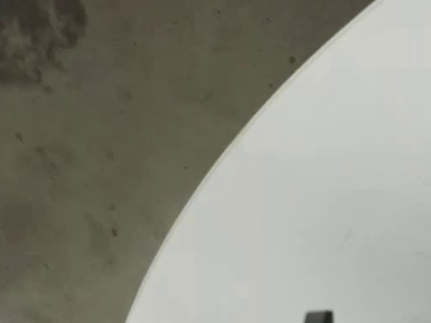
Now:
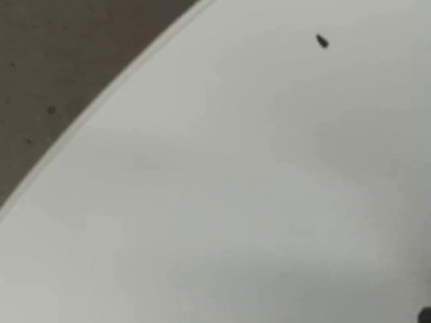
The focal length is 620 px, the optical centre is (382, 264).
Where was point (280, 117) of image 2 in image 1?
out of view
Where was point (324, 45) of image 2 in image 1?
out of view
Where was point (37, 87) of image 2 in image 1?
[284, 39]
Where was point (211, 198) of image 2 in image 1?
[384, 122]
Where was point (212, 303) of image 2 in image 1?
[374, 196]
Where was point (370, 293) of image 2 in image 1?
out of view
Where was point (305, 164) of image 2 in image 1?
out of view
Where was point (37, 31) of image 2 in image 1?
out of view
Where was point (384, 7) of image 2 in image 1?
out of view
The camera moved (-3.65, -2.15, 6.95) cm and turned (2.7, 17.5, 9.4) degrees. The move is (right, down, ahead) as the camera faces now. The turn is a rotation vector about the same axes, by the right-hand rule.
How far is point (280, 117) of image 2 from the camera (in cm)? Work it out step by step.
In image 1: out of view, so can't triangulate
Depth by eye ≈ 17.3 cm
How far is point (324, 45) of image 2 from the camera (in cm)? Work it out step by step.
In image 1: out of view, so can't triangulate
Depth by eye ≈ 16.9 cm
